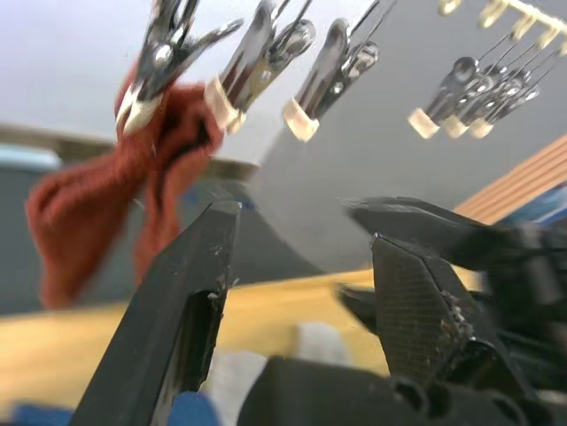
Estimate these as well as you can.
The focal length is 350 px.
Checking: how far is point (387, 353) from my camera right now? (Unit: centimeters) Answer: 8.1
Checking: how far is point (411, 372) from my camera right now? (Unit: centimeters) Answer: 6.8
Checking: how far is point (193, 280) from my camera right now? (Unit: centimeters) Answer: 6.4
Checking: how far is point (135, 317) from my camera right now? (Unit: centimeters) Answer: 6.0
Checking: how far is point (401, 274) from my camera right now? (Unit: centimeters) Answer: 8.3
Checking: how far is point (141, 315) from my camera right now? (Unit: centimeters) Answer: 6.0
